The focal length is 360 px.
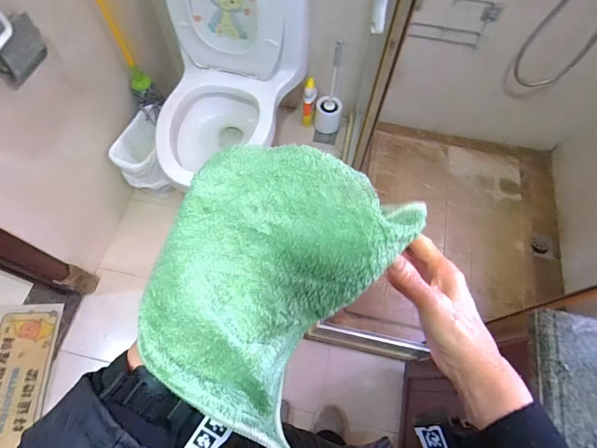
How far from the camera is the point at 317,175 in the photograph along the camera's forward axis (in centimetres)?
24.4

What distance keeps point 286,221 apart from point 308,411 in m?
1.173

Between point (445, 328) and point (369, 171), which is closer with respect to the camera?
point (445, 328)

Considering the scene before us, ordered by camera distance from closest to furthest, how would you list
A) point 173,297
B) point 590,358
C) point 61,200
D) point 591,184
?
point 173,297 < point 590,358 < point 61,200 < point 591,184

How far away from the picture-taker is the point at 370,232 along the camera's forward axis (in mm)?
242

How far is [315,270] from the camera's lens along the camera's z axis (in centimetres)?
25.4

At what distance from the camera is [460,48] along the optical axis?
125.3 cm

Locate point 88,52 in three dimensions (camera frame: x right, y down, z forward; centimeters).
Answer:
(-62.6, -51.2, 105.5)

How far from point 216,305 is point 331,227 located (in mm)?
95

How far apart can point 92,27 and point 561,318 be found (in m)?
1.310

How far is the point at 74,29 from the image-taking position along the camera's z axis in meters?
0.994

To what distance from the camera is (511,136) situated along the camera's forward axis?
1602mm

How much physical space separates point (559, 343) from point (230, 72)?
116.1cm

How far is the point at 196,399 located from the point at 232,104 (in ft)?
4.188

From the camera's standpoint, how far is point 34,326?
122.4 cm

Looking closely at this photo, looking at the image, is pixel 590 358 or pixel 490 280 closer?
pixel 590 358

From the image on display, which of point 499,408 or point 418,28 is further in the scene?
point 418,28

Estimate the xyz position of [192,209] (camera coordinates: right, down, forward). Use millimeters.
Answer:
(-72, -10, 240)

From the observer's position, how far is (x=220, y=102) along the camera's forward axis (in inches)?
53.49

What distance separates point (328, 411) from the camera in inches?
45.41

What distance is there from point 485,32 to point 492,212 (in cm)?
68.0

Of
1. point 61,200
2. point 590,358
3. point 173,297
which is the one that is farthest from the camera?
point 61,200

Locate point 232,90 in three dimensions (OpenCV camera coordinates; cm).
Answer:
(-22.4, -44.7, 119.7)
